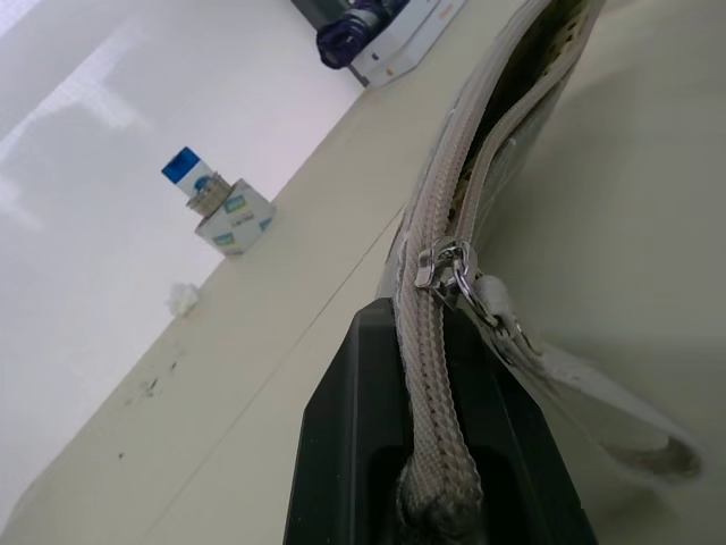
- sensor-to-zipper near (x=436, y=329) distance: 3 inches
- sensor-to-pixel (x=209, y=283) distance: 24 inches
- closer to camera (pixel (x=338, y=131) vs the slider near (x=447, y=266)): the slider near (x=447, y=266)
